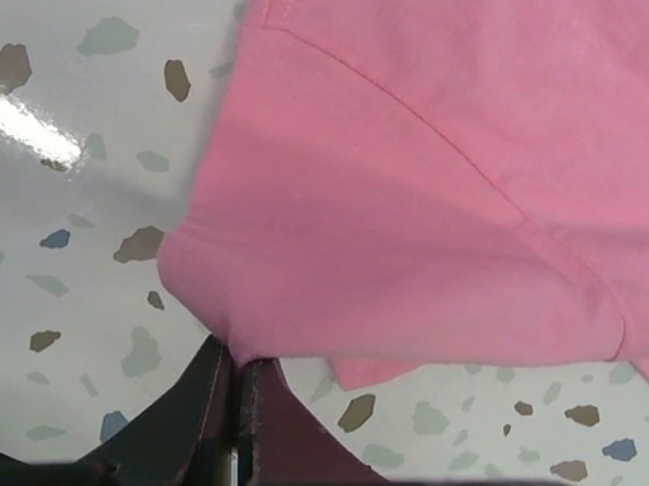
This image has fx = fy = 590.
Hey, which is nearer the camera, point [389, 464] or point [125, 74]? Answer in a sentence.
In the comparison between point [389, 464] and point [125, 74], the closer to the camera is point [125, 74].
Hey, which is nearer the camera, point [445, 459] or point [188, 377]? Answer in a sentence.
In the comparison between point [445, 459] and point [188, 377], the closer to the camera is point [188, 377].
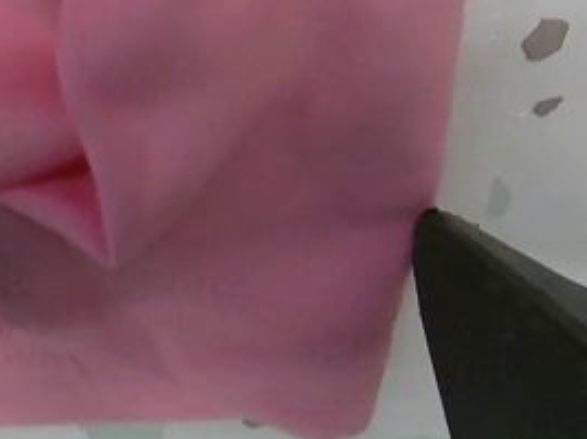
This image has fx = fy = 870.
Hey, which is nearer the camera, point [328, 295] or point [421, 389]? Answer in a sentence.
In the comparison between point [328, 295] and point [421, 389], the closer to the camera is point [328, 295].
Hey, which is nearer the camera, point [3, 378] or point [423, 413]? Answer in a sentence.
In the comparison between point [3, 378] and point [423, 413], the closer to the camera is point [3, 378].
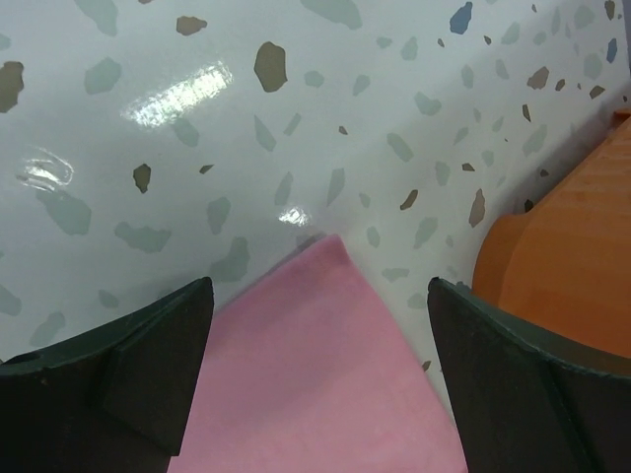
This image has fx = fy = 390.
Hey, which is nearer the camera, point [598, 114] or point [539, 399]? Answer in a sentence.
In the comparison between point [598, 114] and point [539, 399], the closer to the camera is point [539, 399].
Hey, which is nearer the camera, point [349, 289] or point [206, 165]? Answer in a sentence.
In the comparison between point [349, 289] and point [206, 165], the closer to the camera is point [206, 165].
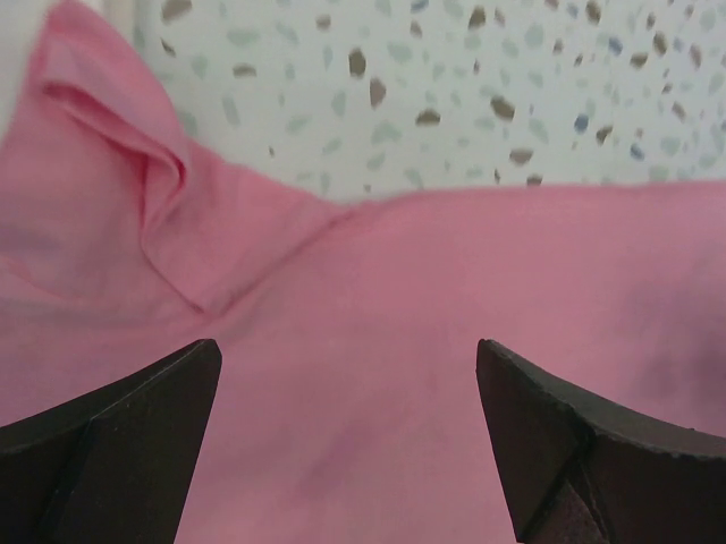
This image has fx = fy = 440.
Hey, which is nearer the camera, point [174, 492] or point [82, 111]? Answer in a sentence.
In the comparison between point [174, 492] and point [82, 111], the closer to the camera is point [174, 492].
Hey, which is nearer the camera, point [585, 81] or point [204, 64]? Answer in a sentence.
In the comparison between point [585, 81] and point [204, 64], the closer to the camera is point [204, 64].
